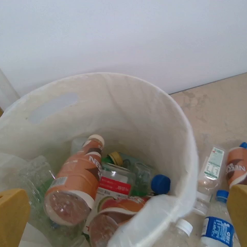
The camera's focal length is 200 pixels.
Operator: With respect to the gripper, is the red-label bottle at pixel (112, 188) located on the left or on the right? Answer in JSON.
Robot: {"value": "left"}
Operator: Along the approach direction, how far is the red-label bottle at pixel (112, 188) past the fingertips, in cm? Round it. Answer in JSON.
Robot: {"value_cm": 17}
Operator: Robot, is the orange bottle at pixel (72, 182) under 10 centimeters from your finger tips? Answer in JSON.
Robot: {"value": false}
